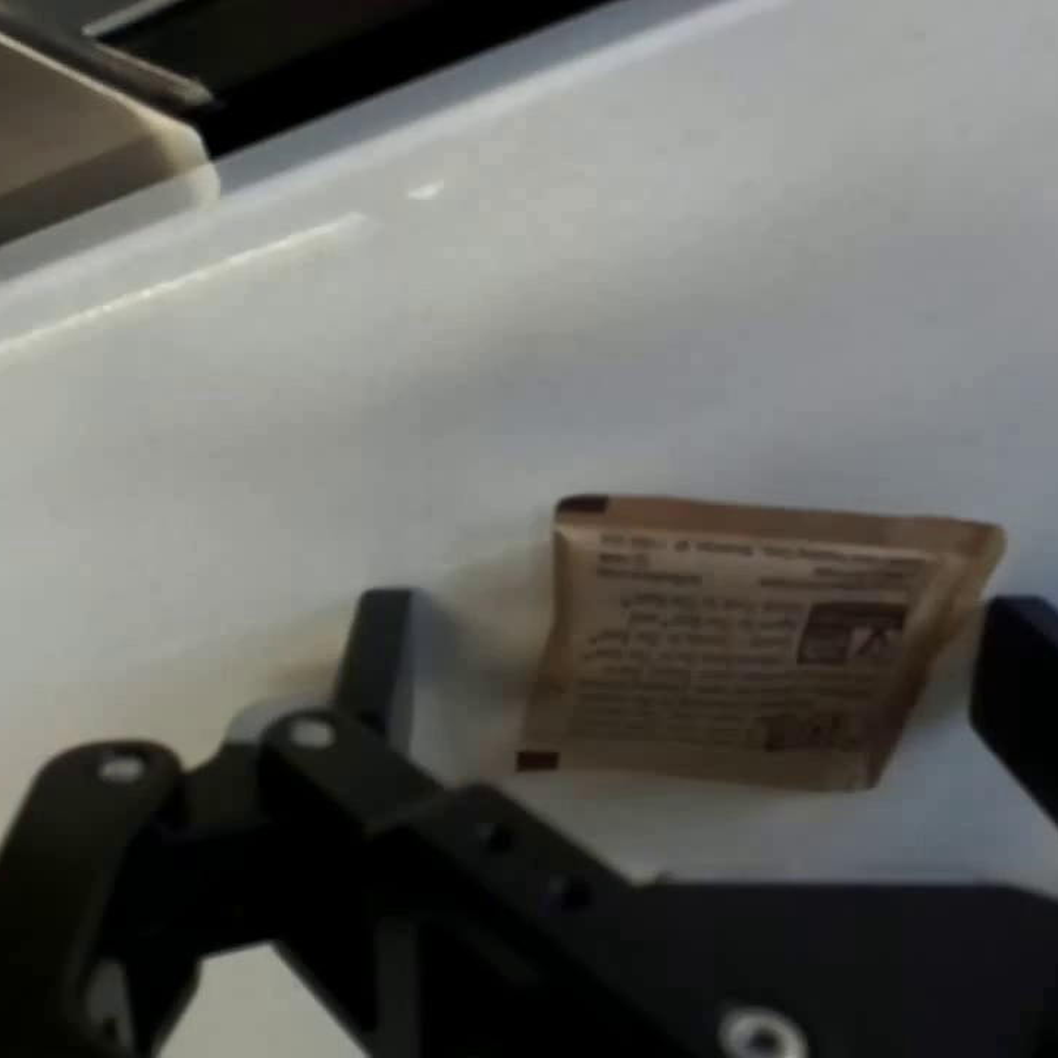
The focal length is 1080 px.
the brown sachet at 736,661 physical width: 0.06 meters
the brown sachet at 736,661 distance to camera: 0.15 meters
